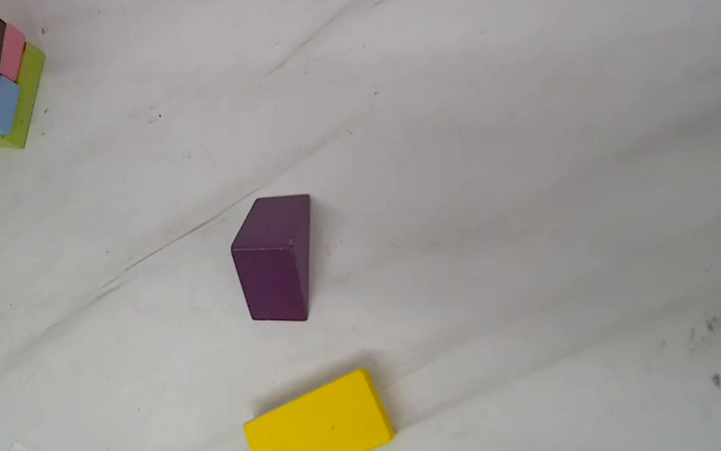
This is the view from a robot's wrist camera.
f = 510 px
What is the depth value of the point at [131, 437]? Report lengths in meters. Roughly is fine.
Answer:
approx. 0.24 m
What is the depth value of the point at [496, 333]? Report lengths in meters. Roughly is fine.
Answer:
approx. 0.23 m
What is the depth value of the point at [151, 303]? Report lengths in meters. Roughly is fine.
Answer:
approx. 0.26 m
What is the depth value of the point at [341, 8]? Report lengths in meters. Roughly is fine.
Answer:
approx. 0.27 m
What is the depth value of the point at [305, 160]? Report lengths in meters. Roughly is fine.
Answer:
approx. 0.26 m
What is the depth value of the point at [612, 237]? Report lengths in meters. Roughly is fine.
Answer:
approx. 0.23 m
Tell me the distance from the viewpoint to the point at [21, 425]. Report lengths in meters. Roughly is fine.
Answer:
approx. 0.26 m
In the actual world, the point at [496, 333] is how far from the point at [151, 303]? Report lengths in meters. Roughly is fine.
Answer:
approx. 0.17 m
